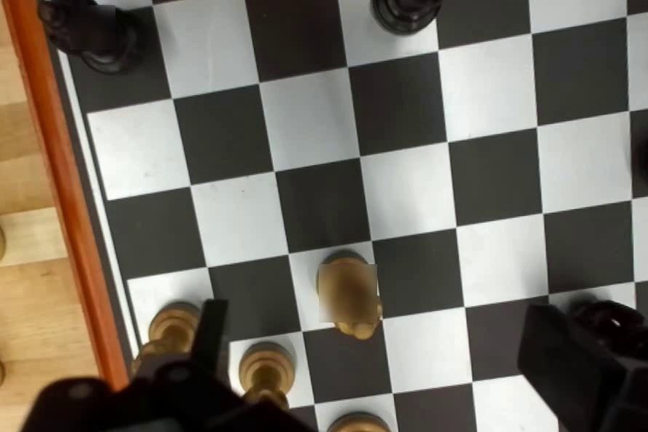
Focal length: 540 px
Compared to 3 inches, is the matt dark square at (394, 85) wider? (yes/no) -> No
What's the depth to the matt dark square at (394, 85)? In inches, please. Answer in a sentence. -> In this image, the depth of the matt dark square at (394, 85) is roughly 9.4 inches.
